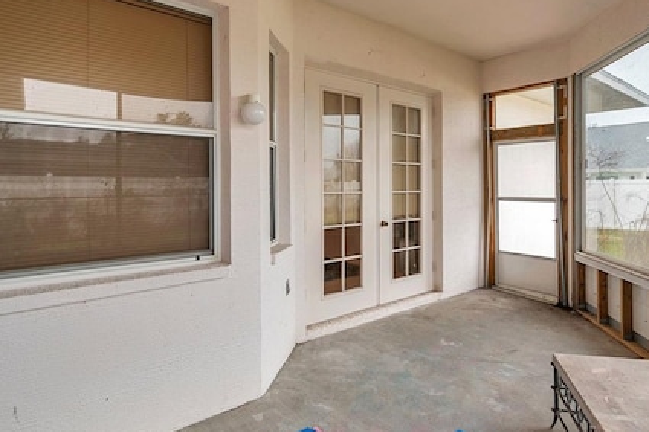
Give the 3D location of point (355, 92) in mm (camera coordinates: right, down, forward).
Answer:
(332, -1243, 3525)

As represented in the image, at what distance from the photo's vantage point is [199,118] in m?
2.29

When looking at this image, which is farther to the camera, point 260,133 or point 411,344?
point 411,344

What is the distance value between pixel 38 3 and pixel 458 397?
10.3 ft

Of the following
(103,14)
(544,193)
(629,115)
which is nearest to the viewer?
(103,14)

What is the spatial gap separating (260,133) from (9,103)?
3.71 ft

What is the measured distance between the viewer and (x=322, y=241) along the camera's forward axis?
3.46 m

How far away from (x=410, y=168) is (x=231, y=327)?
8.43 ft

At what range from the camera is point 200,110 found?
2289 millimetres

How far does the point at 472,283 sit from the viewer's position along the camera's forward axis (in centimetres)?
452

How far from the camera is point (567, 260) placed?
3.73 metres

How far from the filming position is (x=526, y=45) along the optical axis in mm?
3703

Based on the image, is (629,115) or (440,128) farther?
(440,128)

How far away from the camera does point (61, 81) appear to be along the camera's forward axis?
1943mm

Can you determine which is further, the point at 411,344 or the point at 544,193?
the point at 544,193

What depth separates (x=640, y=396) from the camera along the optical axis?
1.55 m

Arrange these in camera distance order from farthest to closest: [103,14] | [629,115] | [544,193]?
[544,193], [629,115], [103,14]

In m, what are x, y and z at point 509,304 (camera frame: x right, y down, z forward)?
(2.10, 0.98, 3.93)

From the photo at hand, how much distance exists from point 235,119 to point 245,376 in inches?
61.4

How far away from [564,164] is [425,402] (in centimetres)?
294

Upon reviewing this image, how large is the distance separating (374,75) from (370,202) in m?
1.27

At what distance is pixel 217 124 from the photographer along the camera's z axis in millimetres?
2294

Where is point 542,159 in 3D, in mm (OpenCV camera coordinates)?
(2614, -676, 3951)
